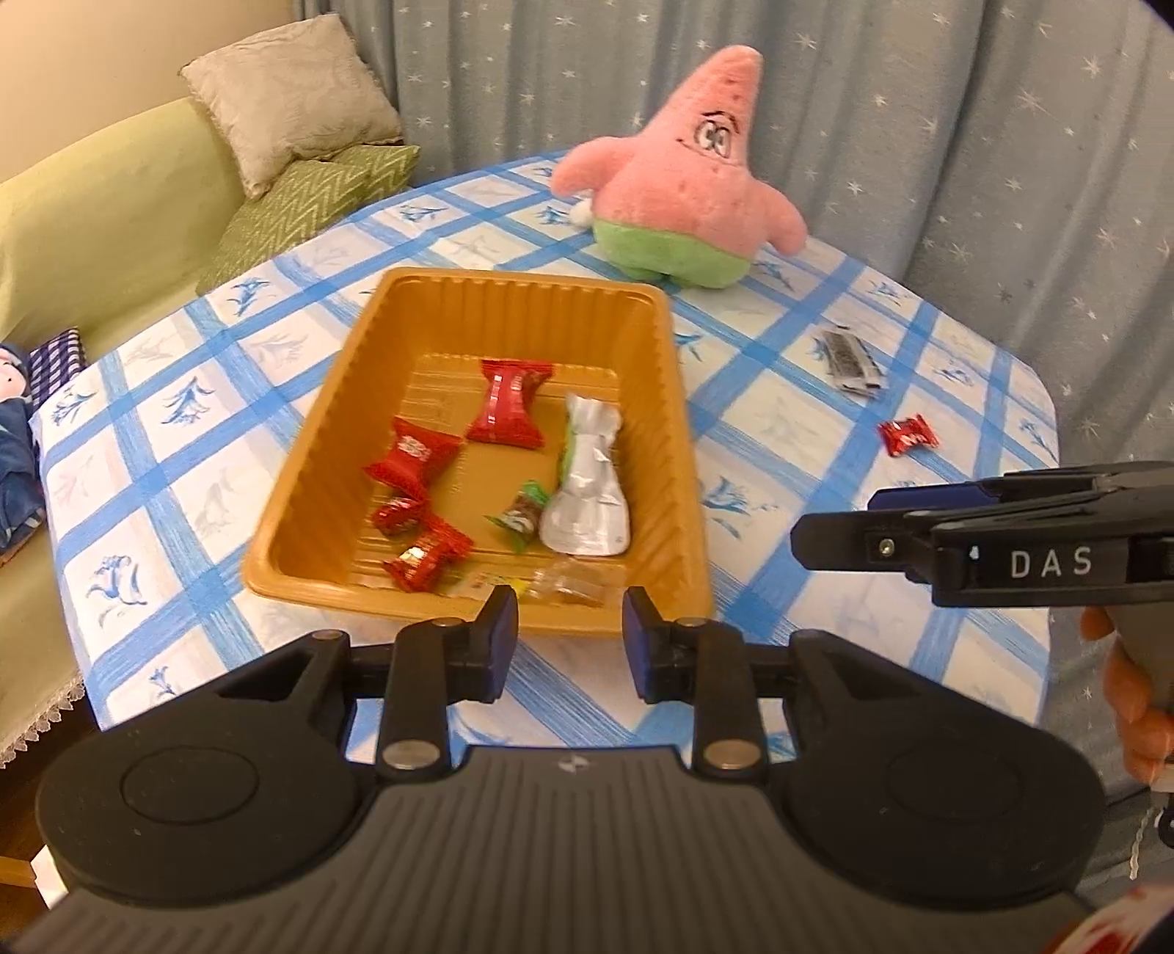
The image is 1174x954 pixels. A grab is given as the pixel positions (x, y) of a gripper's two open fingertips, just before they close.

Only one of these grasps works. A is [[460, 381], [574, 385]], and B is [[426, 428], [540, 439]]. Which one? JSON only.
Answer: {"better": "A", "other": "slips"}

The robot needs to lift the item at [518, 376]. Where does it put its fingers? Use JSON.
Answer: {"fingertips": [[475, 404], [547, 411]]}

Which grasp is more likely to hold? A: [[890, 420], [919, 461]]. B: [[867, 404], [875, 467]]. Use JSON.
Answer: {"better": "A", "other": "misses"}

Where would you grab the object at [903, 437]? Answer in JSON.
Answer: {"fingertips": [[887, 410], [925, 473]]}

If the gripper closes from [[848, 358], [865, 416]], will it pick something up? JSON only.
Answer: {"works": false, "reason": "finger_hits_object"}

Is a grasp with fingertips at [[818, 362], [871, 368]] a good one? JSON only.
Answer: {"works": true}

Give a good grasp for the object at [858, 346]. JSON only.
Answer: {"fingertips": [[819, 379], [892, 392]]}

